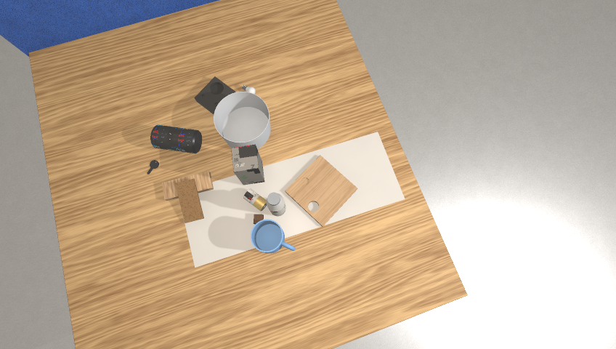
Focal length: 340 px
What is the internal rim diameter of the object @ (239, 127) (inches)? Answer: 5.8 inches
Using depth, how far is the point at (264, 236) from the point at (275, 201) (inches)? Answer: 6.2 inches
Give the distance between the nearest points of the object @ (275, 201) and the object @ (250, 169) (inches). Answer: 2.4 inches
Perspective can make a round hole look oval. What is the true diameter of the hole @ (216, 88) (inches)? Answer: 1.6 inches
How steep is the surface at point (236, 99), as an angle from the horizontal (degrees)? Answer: 87 degrees
